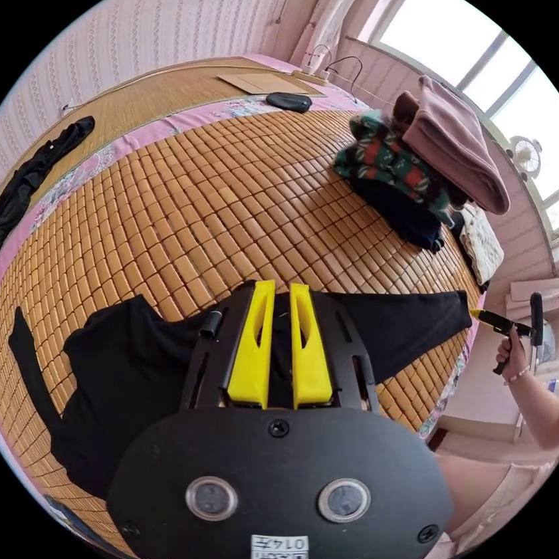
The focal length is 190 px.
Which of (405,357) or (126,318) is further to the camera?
(405,357)

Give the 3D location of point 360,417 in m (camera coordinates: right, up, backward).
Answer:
(0.025, -0.044, -0.046)

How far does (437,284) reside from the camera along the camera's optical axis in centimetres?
40.0

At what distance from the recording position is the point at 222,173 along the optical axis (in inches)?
14.08

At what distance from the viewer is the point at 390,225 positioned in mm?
417

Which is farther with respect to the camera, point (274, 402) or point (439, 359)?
point (439, 359)

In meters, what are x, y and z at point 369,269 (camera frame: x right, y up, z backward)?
(0.186, 0.021, -0.362)

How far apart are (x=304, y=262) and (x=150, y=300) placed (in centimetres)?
26.8

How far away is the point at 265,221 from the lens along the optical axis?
13.41 inches

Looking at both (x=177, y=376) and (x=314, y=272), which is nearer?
(x=177, y=376)

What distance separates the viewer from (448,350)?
347mm

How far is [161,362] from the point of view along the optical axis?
0.230 m

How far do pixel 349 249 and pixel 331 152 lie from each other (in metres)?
0.324

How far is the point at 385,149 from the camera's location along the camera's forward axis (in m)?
0.306

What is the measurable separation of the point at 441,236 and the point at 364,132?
0.371m

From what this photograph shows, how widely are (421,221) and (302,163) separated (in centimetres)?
33.5

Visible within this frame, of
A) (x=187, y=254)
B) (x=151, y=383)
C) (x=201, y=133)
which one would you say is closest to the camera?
(x=151, y=383)

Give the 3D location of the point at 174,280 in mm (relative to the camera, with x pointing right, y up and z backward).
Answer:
(-169, -1, -275)

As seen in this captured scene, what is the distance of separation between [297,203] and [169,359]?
1.197 feet

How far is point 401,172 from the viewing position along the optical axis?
0.317m

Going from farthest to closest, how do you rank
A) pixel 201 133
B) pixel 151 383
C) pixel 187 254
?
1. pixel 201 133
2. pixel 187 254
3. pixel 151 383

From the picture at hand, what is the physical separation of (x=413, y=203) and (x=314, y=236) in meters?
0.281

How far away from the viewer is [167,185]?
32.3cm
